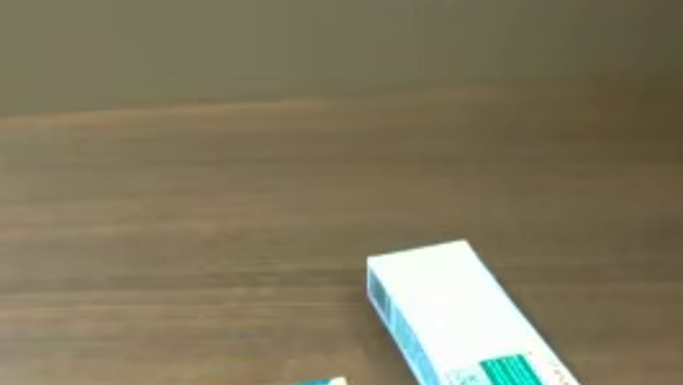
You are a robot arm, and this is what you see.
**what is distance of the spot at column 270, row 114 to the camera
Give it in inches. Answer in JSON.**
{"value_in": 24}

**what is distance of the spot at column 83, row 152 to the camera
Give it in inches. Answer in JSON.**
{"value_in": 23}

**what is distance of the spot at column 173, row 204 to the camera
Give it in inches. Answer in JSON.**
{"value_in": 20}

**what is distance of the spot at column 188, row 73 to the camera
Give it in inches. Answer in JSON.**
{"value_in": 24}

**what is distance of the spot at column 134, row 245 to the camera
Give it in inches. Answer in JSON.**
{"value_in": 19}

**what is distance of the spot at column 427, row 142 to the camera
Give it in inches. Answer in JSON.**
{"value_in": 22}

